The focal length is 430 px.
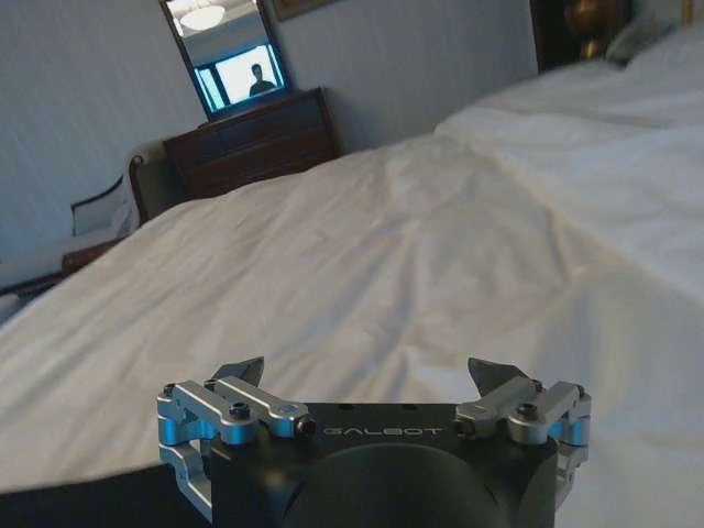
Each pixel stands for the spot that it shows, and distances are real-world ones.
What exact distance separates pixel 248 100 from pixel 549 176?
3069mm

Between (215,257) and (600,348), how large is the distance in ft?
2.277

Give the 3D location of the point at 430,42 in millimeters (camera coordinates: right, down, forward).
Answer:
(613, -1658, 3151)

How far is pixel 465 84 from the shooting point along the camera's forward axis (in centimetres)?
326.0

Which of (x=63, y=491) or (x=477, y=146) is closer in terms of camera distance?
(x=63, y=491)

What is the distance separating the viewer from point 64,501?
366 mm

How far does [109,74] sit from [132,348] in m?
3.468

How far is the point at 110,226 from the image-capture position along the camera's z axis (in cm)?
321.8

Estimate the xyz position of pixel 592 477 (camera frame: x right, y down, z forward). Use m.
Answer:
(0.148, 0.127, 0.258)

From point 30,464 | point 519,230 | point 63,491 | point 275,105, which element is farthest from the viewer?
point 275,105

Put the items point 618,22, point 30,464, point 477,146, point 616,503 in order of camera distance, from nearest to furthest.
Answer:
point 616,503 < point 30,464 < point 477,146 < point 618,22

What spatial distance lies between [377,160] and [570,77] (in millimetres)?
537

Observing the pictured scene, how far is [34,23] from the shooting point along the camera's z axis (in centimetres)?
313.7

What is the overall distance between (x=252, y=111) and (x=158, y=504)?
2.886 m

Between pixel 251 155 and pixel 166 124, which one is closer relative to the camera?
pixel 251 155

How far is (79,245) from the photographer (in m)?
3.069

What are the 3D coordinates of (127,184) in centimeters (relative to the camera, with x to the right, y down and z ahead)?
(-149.5, -56.5, 290.7)

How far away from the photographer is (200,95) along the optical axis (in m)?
3.262

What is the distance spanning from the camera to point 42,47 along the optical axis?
3.197 metres

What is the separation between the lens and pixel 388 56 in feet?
10.485

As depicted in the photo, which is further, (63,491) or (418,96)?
(418,96)

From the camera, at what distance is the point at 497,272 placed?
1.636 feet

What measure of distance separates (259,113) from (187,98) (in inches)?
32.22
